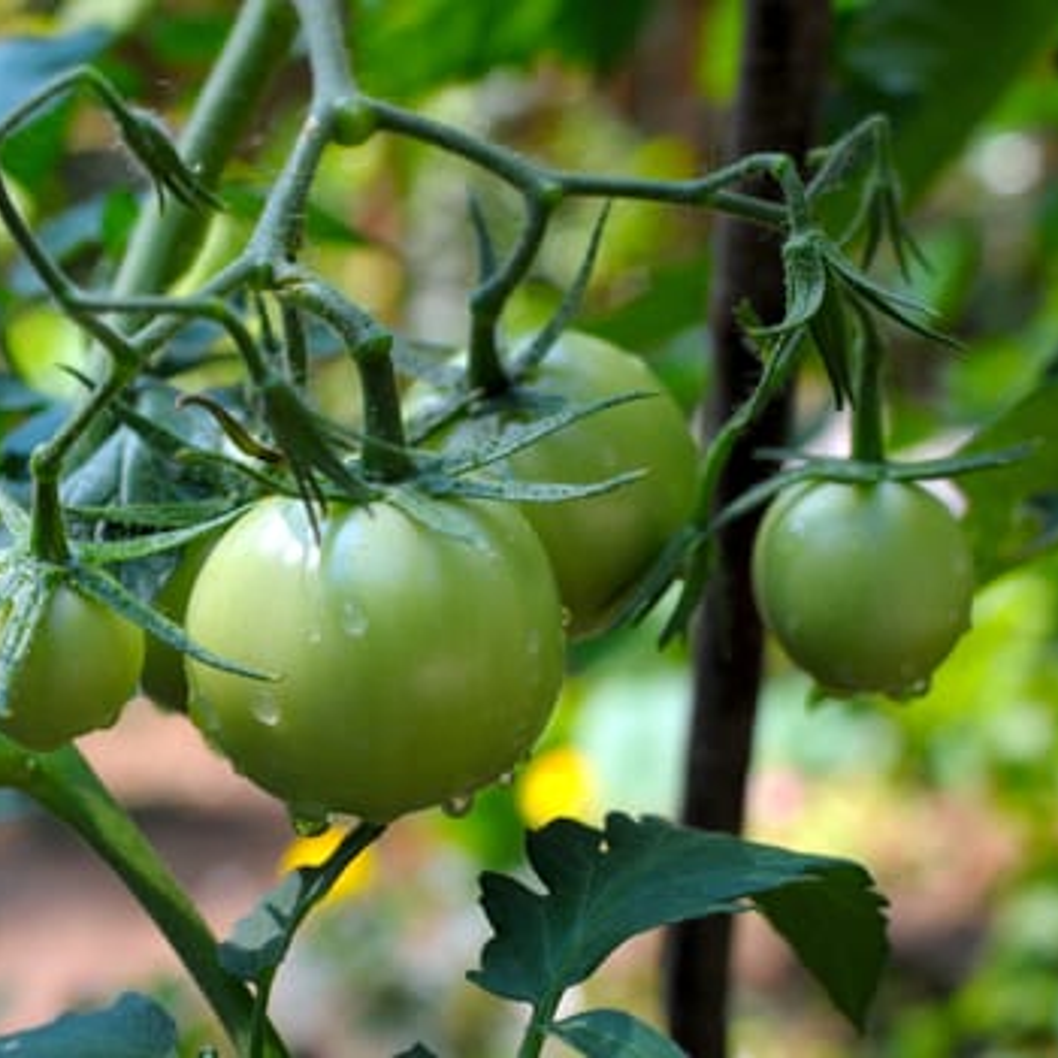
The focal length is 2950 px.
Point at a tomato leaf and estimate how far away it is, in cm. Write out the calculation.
Pixel: (663, 896)
Edge pixels: (485, 905), (881, 902)
Size in the image = √((881 − 485)² + (905 − 902)²) = 396 px
Actual size ≈ 5.7 cm
Depth = focal length × actual size / size in the image = 2950 × 5.7 / 396 = 42.5 cm
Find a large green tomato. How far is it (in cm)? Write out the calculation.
Pixel: (376, 651)
Edge pixels: (185, 666), (563, 636)
Size in the image = √((563 − 185)² + (666 − 636)²) = 379 px
Actual size ≈ 4.8 cm
Depth = focal length × actual size / size in the image = 2950 × 4.8 / 379 = 37.4 cm
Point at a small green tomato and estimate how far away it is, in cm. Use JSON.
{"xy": [52, 672], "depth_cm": 37.4}
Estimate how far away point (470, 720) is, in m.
0.372
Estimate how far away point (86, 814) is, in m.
0.444
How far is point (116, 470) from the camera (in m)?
0.436
